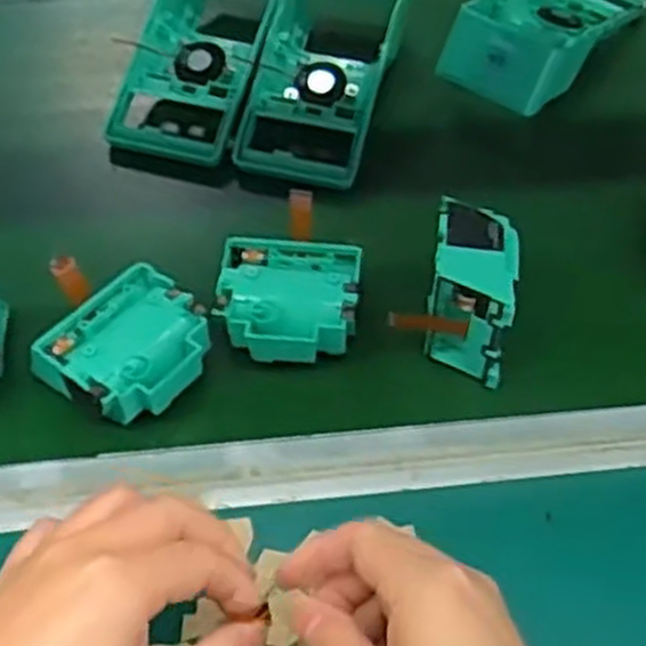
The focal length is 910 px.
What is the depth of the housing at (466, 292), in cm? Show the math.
Edges: (484, 208), (462, 372)
Physical size: about 8.8 cm
Apparent size = sqrt((484 - 462)^2 + (372 - 208)^2) = 165 px
Distance = focal length * physical size / apparent size = 910 * 8.8 / 165 = 48.5 cm
